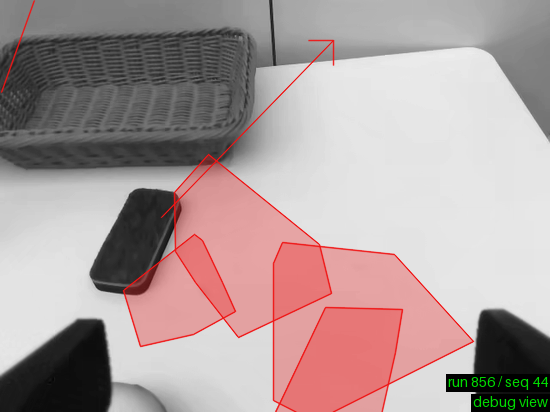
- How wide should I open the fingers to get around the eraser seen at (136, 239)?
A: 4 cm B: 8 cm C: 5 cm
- C
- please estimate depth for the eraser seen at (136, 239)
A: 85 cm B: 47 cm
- B
